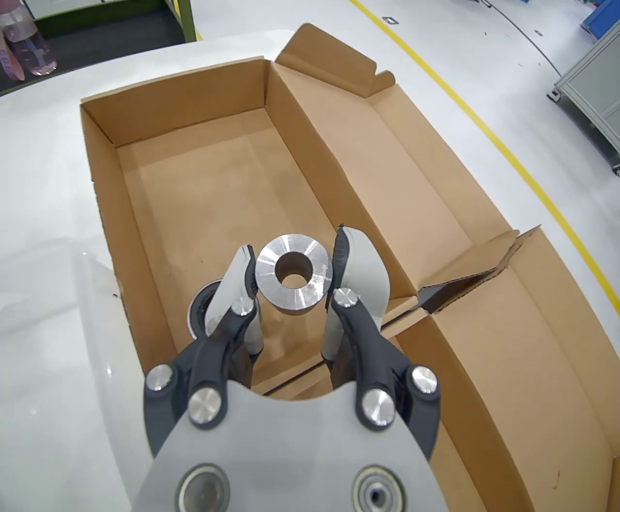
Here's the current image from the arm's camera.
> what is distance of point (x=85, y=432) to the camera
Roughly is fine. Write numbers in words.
nineteen centimetres
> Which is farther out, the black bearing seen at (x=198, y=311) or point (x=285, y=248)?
the black bearing seen at (x=198, y=311)
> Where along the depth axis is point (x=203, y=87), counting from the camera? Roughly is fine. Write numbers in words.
twenty-seven centimetres
